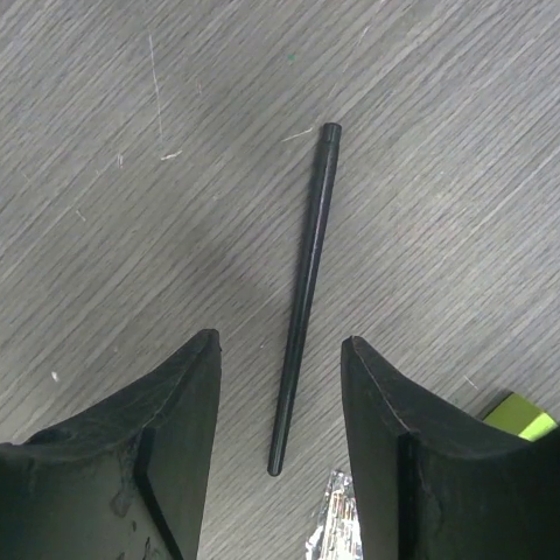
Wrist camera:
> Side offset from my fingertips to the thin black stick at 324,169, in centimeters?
right 1.6 cm
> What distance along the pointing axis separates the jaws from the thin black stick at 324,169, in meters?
around 0.067 m
